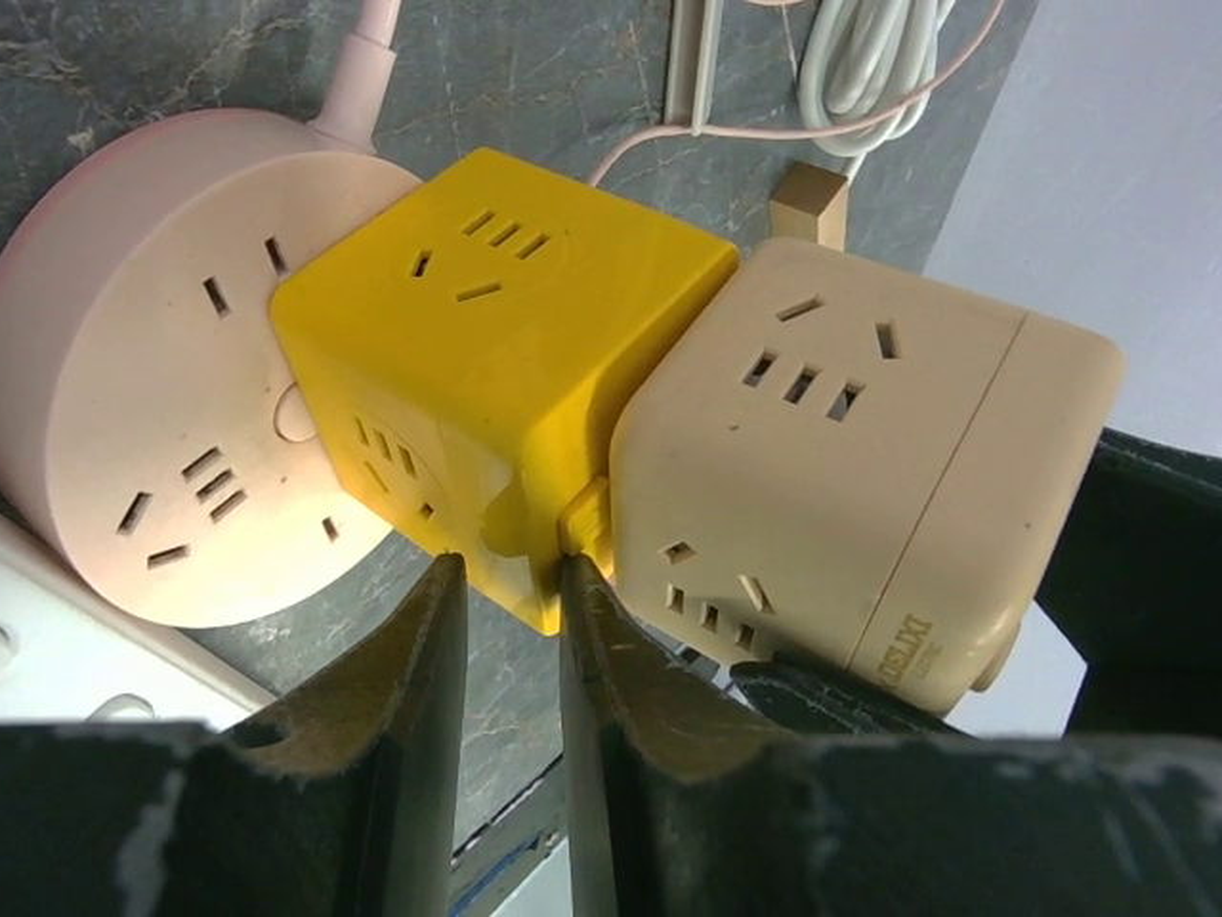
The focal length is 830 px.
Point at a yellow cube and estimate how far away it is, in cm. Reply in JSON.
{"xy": [478, 325], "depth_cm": 13.0}
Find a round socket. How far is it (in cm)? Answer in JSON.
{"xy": [130, 381], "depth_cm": 13.0}
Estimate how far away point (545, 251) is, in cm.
13.9
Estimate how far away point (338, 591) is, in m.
0.250
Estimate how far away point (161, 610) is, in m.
0.154
